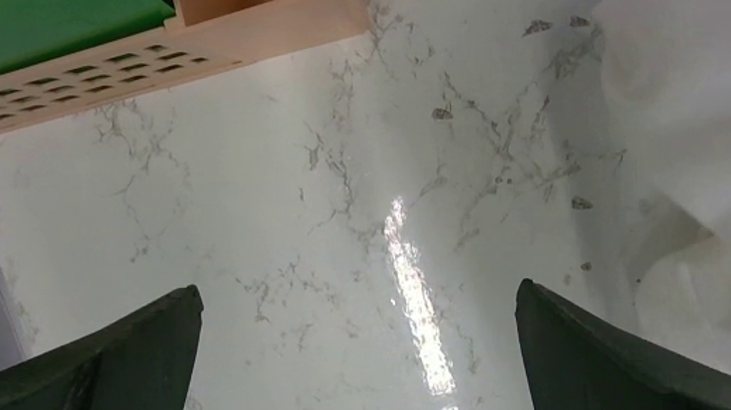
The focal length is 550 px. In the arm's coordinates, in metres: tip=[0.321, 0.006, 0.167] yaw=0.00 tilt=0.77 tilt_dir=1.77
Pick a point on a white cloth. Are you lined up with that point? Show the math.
White cloth: pixel (702, 72)
Going straight down, the gripper lands at: (412, 228)
Error right in the picture ≈ 0.119 m
Error up in the picture ≈ 0.071 m
Picture right, in the arm's axes = (cos(yaw), sin(yaw)) = (cos(0.00), sin(0.00)) = (1.000, 0.000)
Picture up, in the arm's axes = (-sin(yaw), cos(yaw)) = (0.000, 1.000)
Move = error right · picture right + error up · picture up = 0.119 · (1.000, 0.000) + 0.071 · (0.000, 1.000) = (0.119, 0.071) m
New position = tip + move = (0.321, 0.006) + (0.119, 0.071) = (0.440, 0.077) m
Length of the move = √(0.119² + 0.071²) = 0.139 m
Lined up (within 0.02 m)? 0.139 ≥ 0.02, so no
